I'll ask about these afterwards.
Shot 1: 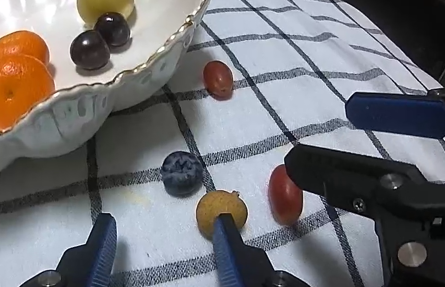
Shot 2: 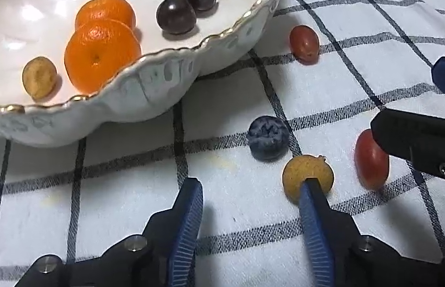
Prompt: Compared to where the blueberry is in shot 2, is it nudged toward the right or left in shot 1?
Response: left

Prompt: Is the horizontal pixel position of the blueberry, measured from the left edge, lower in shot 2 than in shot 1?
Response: no

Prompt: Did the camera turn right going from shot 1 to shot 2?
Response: no

